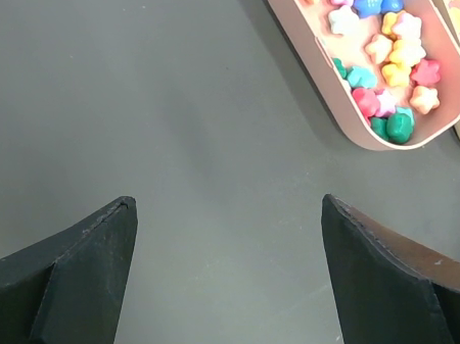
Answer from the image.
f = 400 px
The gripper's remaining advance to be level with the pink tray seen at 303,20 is 6.8in.
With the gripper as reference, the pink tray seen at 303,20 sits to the right.
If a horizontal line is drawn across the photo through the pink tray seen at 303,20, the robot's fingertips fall below it.
